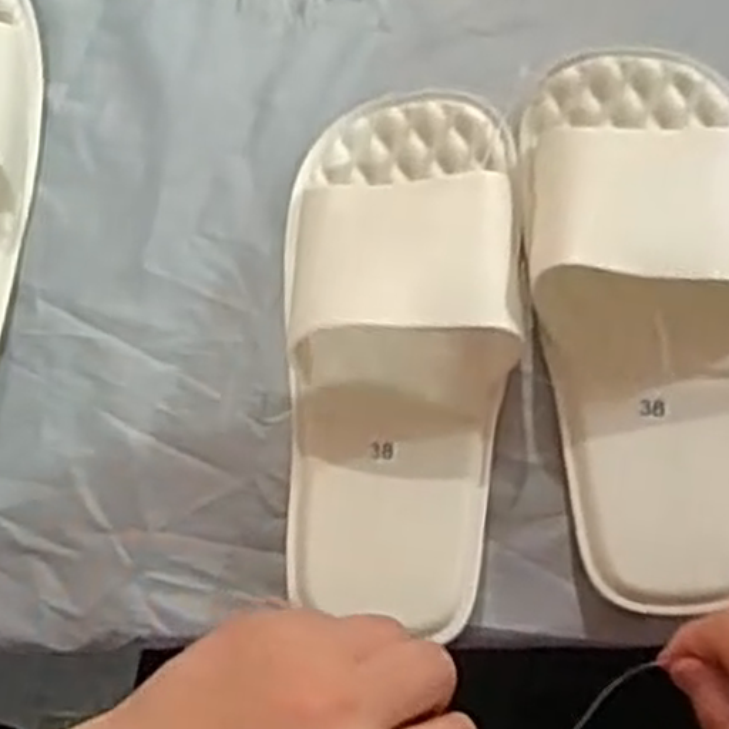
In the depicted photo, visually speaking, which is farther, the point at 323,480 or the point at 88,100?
the point at 88,100

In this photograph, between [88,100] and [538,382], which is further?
[88,100]

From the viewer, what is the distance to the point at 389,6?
1.736 feet

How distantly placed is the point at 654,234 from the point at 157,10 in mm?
261

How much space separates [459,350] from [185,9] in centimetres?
21.6

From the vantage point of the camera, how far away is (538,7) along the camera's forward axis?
1.704 ft

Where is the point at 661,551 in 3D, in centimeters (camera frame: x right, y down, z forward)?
(11.8, 7.4, 45.0)

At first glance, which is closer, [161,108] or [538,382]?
[538,382]

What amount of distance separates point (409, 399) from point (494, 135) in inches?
4.79

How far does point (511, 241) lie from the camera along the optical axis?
1.511 feet

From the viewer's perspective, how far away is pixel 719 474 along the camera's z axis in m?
0.46

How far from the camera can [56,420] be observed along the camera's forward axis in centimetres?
50.3

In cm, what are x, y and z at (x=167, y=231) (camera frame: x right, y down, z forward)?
(-9.1, -6.2, 51.6)

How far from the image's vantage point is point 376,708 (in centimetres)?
32.8

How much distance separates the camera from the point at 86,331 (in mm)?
507

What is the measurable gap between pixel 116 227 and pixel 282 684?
267 millimetres

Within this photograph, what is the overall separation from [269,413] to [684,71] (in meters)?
0.23

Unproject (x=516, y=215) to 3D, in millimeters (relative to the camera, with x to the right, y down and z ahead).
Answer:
(62, -61, 466)

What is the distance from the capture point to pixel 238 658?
334mm

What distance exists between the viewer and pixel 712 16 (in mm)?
505

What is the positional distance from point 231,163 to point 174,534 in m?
0.17
